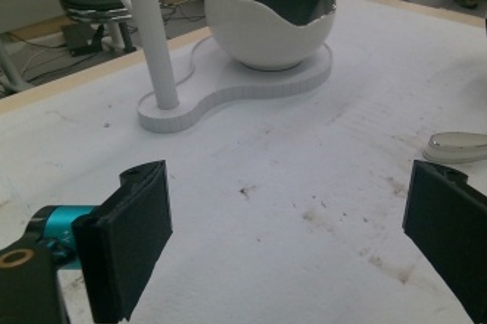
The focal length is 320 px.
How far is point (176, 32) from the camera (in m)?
2.108
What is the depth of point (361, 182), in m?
0.247
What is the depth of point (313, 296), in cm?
18.1
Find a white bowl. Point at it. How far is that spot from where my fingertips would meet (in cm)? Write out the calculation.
Where the fingertips would meet: at (287, 197), depth ~ 11.4 cm
White bowl: at (269, 43), depth ~ 30.3 cm
Forward = object depth - fingertip depth = 30.3 - 11.4 = 18.9 cm
Right of the fingertips ~ -0.1 cm
Down from the fingertips ~ -13.4 cm
Distance = sqrt(forward**2 + right**2 + down**2) = sqrt(18.9**2 + (-0.1)**2 + (-13.4)**2) = 23.2 cm
